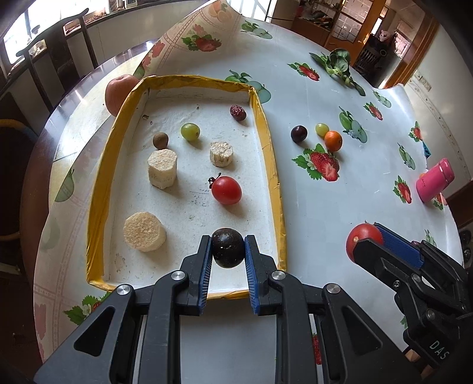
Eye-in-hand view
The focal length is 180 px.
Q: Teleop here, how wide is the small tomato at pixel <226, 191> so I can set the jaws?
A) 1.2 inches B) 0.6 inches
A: A) 1.2 inches
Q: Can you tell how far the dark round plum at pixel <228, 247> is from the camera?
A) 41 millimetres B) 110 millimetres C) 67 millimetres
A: B) 110 millimetres
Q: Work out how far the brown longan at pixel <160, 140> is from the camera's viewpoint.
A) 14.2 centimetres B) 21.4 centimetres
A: B) 21.4 centimetres
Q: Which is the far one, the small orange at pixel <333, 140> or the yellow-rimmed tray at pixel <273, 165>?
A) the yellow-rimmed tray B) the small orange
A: B) the small orange
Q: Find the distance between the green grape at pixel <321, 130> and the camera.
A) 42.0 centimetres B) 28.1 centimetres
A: B) 28.1 centimetres
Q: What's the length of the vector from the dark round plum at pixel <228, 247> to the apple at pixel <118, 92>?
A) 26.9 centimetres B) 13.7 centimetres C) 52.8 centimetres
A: A) 26.9 centimetres
